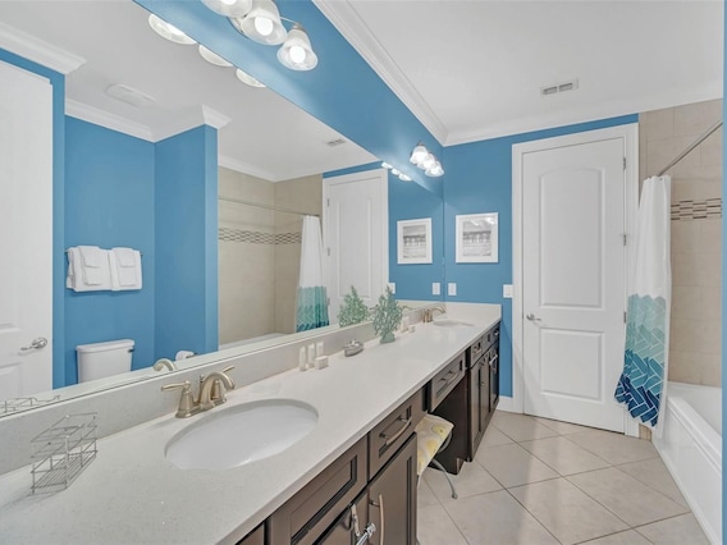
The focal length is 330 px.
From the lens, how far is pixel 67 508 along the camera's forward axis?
63cm

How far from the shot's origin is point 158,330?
39.3 inches

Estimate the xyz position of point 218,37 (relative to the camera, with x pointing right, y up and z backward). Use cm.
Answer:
(-50, 81, -116)

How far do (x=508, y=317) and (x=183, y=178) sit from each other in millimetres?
2715

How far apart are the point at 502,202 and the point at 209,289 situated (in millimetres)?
2596

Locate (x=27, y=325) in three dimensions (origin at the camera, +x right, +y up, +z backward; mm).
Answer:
(-727, -115, -748)

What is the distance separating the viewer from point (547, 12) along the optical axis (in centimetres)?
163

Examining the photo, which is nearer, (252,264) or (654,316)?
(252,264)

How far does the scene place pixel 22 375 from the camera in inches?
30.1

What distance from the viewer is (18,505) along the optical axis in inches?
25.1

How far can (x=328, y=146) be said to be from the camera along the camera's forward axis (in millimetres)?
1731

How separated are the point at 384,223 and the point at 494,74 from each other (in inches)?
48.4

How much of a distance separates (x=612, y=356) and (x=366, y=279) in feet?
6.78

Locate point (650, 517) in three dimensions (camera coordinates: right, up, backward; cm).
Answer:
(147, -125, -163)

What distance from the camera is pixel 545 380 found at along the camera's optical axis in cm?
275

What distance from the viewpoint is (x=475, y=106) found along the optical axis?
262 cm

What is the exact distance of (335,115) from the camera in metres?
1.76

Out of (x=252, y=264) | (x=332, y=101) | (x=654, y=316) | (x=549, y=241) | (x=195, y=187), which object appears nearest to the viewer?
(x=195, y=187)

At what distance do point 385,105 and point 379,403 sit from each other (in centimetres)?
193

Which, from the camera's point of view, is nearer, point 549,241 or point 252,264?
point 252,264

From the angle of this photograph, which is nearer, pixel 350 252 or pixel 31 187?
pixel 31 187

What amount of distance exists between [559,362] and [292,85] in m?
2.79

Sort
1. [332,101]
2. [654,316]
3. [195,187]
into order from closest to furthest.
[195,187] → [332,101] → [654,316]
